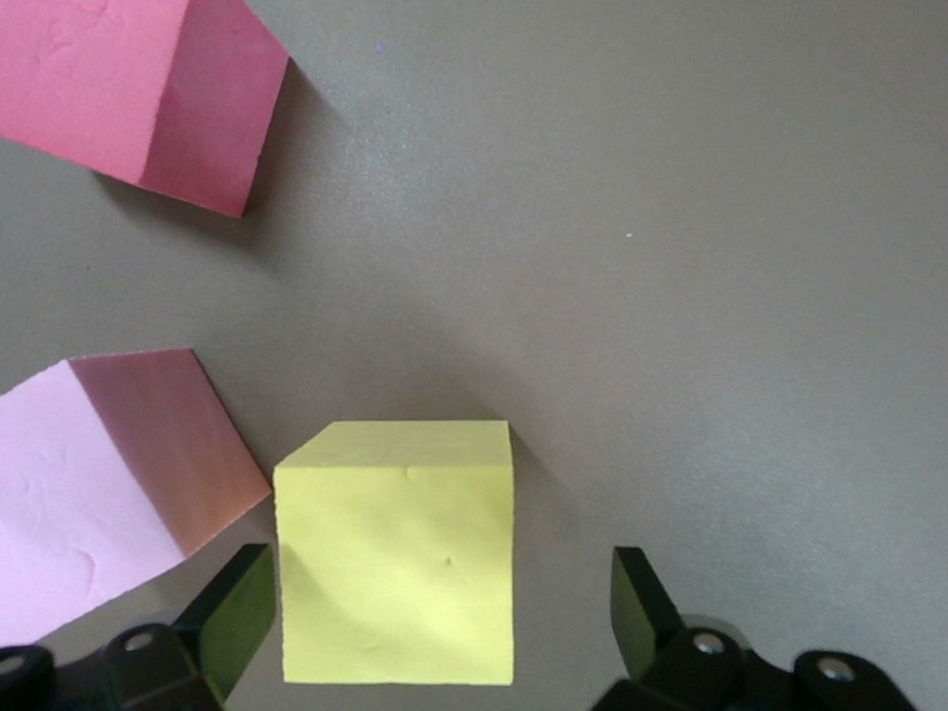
Q1. left or right of the gripper, the yellow block at (396,551)? Tell me briefly.
A1. From what I can see, left.

